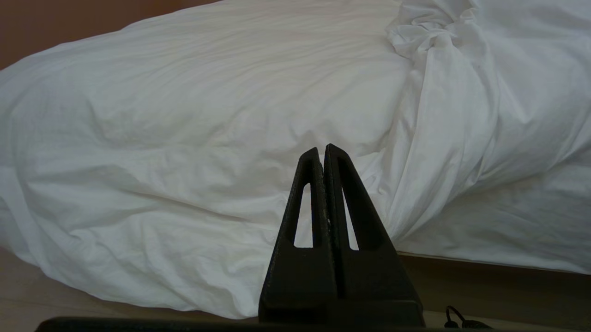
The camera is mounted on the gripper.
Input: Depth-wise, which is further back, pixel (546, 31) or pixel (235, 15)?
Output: Farther: pixel (235, 15)
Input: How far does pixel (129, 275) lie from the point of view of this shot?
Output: About 50.9 cm from the camera.
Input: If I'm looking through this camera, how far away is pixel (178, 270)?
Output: About 48.1 cm.
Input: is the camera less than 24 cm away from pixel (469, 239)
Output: nope
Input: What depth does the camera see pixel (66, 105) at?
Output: Close to 54.2 cm.
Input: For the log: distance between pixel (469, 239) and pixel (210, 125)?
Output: About 49.1 cm.
